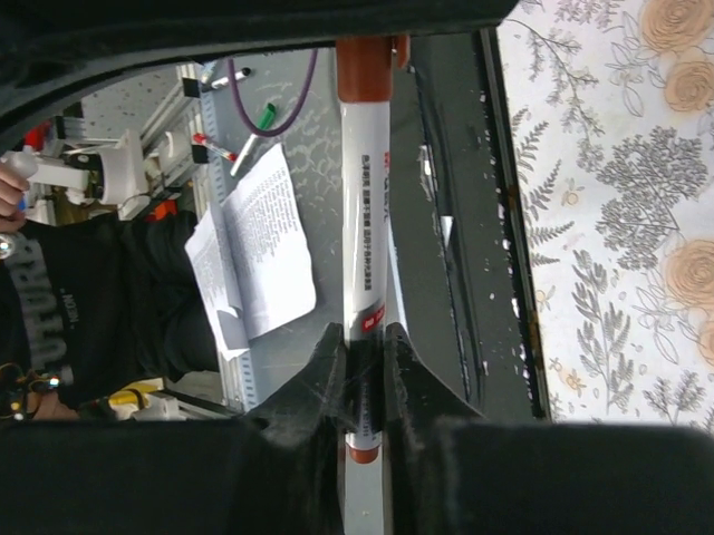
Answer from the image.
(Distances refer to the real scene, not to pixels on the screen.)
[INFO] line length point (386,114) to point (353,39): 1.5 centimeters
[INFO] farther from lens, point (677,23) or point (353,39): point (677,23)
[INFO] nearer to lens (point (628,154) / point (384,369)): point (384,369)
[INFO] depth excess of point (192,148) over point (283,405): 67.4 centimeters
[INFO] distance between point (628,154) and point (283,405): 29.2 centimeters
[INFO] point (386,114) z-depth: 9.5 centimeters
